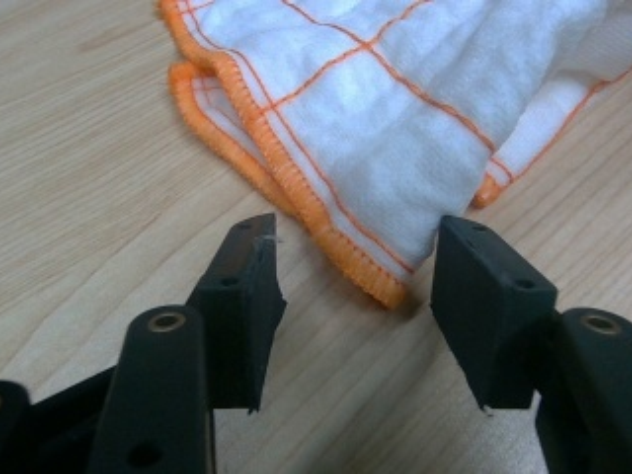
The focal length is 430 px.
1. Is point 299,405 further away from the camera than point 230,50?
No.
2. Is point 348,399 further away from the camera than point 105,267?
No.
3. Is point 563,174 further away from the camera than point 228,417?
Yes.
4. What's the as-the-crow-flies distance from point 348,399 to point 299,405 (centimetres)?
About 1.2 centimetres.
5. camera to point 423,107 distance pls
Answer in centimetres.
About 11.8 centimetres.
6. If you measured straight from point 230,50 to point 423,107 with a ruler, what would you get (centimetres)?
About 7.2 centimetres.
